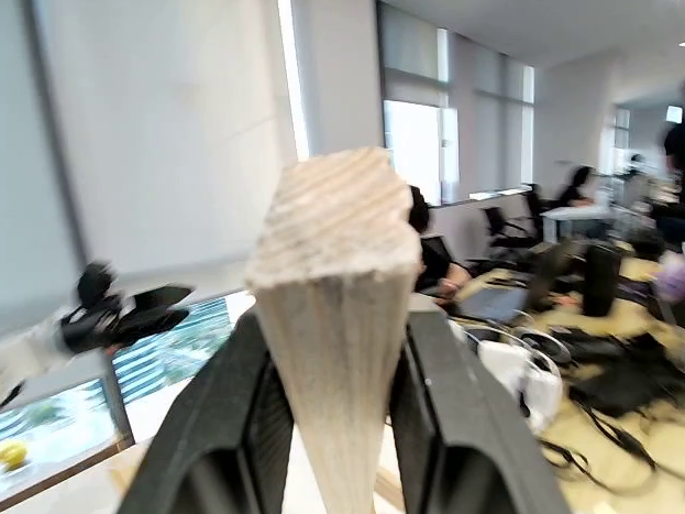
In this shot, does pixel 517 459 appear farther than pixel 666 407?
No

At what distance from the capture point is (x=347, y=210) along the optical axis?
67 mm

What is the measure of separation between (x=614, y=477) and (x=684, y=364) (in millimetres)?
390

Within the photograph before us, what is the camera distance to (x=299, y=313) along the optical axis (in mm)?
60

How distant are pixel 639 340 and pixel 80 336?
3.395ft

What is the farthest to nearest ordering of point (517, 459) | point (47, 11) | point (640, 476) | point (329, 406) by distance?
point (47, 11) > point (640, 476) > point (329, 406) > point (517, 459)

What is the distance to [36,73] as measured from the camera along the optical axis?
4.215 feet

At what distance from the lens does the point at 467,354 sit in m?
0.065

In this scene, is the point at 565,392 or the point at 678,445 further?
the point at 565,392

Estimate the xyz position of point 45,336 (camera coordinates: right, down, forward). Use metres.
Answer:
(-0.429, 0.114, 0.473)

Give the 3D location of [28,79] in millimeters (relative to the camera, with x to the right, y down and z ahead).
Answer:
(-1191, -671, 1269)

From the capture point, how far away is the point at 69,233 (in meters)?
1.374

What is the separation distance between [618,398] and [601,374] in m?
0.077

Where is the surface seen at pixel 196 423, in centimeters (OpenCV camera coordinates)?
(-2.5, 2.8, 5.5)

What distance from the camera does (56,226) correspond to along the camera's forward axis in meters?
1.345

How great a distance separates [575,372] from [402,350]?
795 millimetres

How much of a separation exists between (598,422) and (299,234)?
2.304 feet

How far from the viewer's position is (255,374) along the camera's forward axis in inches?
2.43

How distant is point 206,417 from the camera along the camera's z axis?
5.5 centimetres

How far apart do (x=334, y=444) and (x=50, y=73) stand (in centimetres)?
184.0

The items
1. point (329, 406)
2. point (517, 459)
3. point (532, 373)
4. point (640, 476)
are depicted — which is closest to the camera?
point (517, 459)

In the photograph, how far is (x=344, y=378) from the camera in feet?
0.223

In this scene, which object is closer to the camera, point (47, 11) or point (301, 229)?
point (301, 229)
